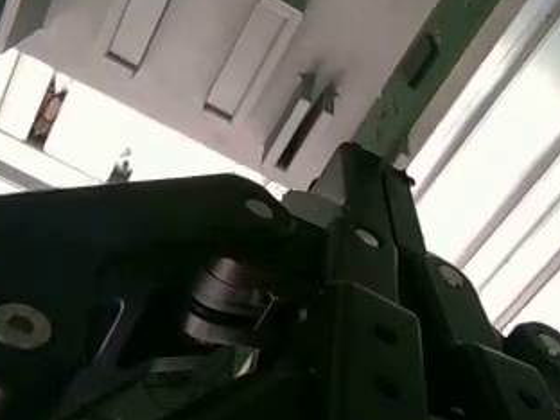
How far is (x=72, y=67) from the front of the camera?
11.84 inches

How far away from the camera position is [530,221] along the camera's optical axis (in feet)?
1.074

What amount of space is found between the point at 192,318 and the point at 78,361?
37 mm

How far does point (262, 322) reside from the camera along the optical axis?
0.378 ft

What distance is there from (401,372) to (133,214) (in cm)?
4.3

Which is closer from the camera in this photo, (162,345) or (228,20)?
(162,345)

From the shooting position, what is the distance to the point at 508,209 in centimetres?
32.5

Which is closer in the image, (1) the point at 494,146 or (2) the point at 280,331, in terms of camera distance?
(2) the point at 280,331

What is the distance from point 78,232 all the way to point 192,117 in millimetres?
218

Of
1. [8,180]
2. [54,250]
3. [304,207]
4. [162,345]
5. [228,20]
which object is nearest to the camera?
[54,250]

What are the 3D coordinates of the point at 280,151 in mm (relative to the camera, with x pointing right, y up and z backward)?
(1, 23, -285)

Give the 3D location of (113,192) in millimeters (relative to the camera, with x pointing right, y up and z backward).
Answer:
(-24, 2, -105)

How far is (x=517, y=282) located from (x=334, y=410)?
28.9cm

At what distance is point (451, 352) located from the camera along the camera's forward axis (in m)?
0.106

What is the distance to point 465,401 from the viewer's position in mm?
97

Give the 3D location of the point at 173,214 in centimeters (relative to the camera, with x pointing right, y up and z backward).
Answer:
(-1.6, -0.1, -10.7)

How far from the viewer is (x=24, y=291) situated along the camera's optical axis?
8.0 centimetres

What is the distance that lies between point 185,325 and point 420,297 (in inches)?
1.62

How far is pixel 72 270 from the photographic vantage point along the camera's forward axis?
0.087m

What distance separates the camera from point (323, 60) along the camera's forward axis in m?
0.290

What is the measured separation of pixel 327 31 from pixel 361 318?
0.680ft

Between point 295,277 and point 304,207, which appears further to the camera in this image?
point 304,207

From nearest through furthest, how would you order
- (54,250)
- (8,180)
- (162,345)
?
(54,250)
(162,345)
(8,180)
